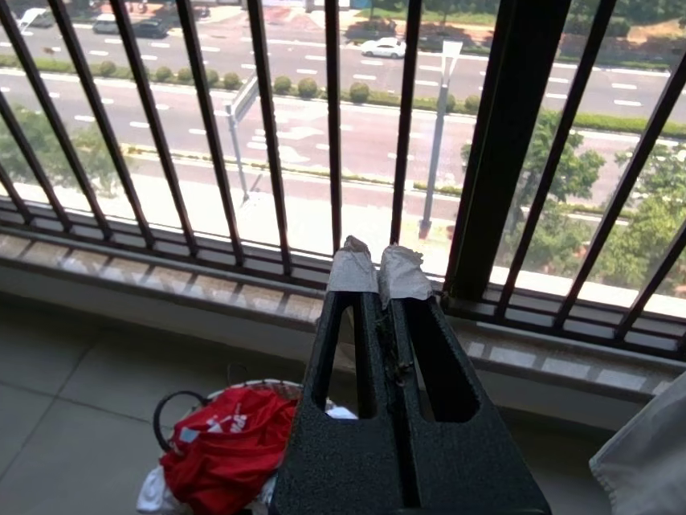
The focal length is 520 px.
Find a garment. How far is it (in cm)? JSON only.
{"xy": [223, 457], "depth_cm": 88.8}
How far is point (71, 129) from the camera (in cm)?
116.2
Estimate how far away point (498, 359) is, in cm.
114.9
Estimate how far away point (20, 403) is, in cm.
143.4
